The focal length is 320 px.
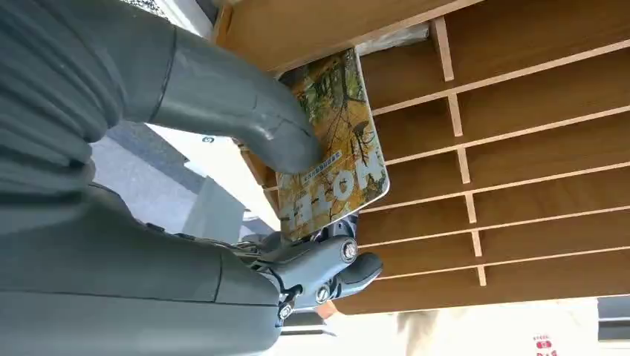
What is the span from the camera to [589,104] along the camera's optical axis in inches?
5.41

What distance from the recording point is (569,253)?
17.6cm

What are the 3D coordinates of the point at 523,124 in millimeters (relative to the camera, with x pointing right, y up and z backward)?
(94, 25, -144)

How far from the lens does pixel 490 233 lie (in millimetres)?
196

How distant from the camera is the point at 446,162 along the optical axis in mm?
180

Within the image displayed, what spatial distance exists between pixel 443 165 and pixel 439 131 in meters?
0.027

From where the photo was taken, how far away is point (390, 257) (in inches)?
8.42

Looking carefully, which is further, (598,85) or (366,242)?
(366,242)

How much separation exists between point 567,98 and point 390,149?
8.0 centimetres

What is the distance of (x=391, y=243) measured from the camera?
19.7cm

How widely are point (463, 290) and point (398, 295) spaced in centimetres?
4.3

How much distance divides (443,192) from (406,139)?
36 millimetres

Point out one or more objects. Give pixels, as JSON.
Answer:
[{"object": "card", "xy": [333, 148]}]

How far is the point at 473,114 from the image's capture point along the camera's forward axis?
154 millimetres

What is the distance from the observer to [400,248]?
21.4 centimetres

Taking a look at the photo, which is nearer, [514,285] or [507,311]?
[514,285]

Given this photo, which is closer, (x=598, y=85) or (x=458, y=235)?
(x=598, y=85)

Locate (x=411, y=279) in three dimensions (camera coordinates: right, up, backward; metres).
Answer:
(0.068, -0.071, -0.228)
